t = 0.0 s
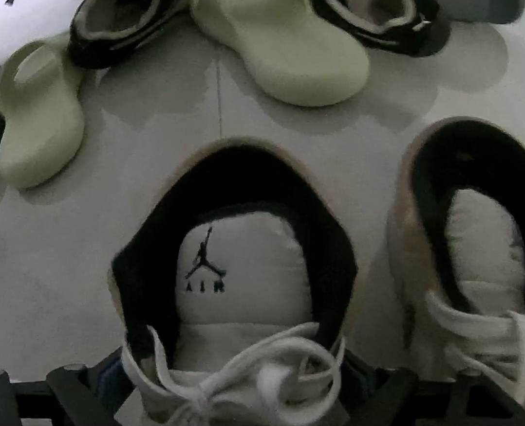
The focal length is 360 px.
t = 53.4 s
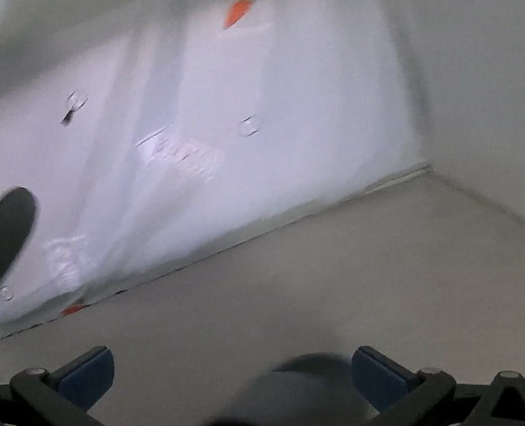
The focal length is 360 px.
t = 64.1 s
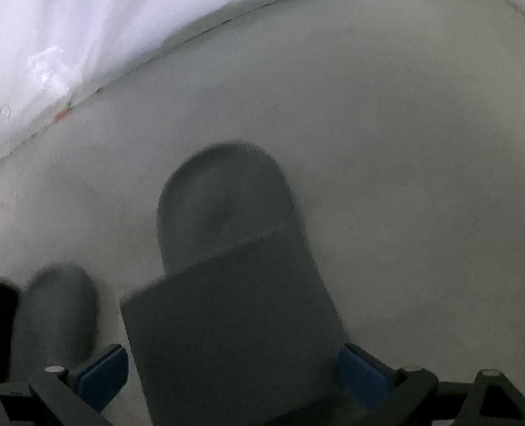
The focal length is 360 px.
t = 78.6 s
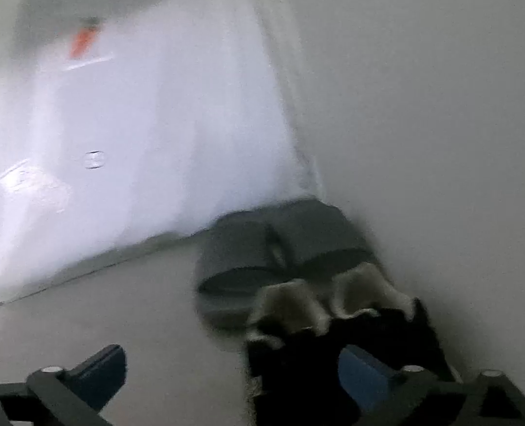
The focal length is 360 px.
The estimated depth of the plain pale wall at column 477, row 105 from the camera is 22.5 centimeters.
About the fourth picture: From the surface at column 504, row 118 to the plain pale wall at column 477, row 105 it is 2.7 centimeters.
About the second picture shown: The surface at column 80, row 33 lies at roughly 45.0 centimeters from the camera.
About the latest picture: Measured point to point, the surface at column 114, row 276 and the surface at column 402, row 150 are 50.0 centimeters apart.
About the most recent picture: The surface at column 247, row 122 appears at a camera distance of 57.3 centimeters.
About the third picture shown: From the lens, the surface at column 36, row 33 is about 49.7 centimeters away.
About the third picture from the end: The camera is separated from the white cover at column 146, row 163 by 54.8 centimeters.
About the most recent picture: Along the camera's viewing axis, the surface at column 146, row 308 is 49.6 centimeters out.
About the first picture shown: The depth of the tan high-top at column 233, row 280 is 12.6 centimeters.
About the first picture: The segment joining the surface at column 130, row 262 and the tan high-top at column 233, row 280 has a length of 3.9 centimeters.
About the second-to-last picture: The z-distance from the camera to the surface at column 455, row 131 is 26.0 centimeters.
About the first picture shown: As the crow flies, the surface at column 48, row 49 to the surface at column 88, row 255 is 24.8 centimeters.
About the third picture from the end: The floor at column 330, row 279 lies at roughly 45.1 centimeters from the camera.
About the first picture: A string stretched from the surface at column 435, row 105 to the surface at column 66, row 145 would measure 32.0 centimeters.
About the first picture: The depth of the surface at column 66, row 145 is 28.4 centimeters.
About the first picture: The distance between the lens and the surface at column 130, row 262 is 12.6 centimeters.
